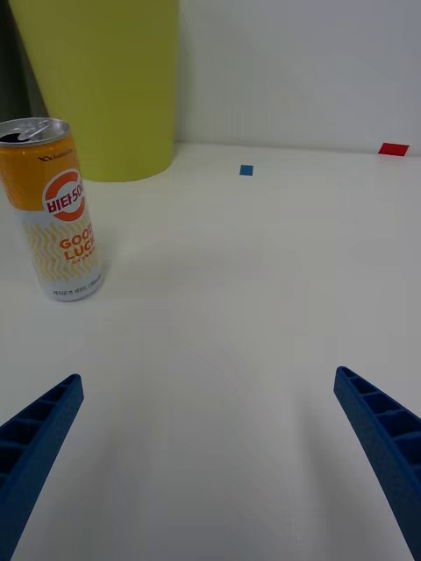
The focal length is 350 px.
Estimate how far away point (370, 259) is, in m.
0.346
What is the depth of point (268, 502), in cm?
17.7
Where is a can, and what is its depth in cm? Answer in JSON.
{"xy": [60, 211], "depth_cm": 23.4}
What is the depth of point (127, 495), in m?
0.178
